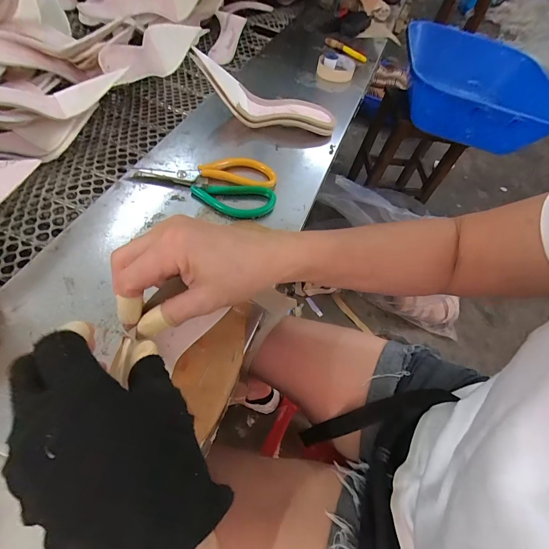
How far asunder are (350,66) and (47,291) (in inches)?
26.51

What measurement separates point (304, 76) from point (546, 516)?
2.259ft

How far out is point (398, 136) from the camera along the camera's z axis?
1.154 meters

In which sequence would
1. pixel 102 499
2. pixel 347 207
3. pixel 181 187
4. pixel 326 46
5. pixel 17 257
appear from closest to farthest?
pixel 102 499 → pixel 17 257 → pixel 181 187 → pixel 326 46 → pixel 347 207

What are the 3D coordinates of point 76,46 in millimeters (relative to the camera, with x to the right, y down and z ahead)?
(-301, -347, 473)

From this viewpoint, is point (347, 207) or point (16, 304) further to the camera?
point (347, 207)

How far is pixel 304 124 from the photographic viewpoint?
48.3cm

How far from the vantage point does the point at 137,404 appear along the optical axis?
163 mm

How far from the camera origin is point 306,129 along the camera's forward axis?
1.605 feet

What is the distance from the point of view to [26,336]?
27.3 cm

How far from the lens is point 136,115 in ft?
1.625

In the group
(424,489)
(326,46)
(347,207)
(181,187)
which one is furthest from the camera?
(347,207)

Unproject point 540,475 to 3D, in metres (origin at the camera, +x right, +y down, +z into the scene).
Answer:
(0.136, 0.103, 0.160)

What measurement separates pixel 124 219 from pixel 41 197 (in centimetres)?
11.0

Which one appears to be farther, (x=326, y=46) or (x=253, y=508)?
(x=326, y=46)

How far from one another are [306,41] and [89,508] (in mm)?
851

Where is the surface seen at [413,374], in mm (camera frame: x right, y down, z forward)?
(184, 132, 412)

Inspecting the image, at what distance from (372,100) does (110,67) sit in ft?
5.318

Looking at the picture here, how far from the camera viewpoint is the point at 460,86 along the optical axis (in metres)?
1.173

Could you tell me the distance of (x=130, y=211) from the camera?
0.366 metres

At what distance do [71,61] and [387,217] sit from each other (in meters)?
0.828

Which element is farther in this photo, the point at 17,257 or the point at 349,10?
the point at 349,10

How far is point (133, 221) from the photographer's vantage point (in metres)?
0.356
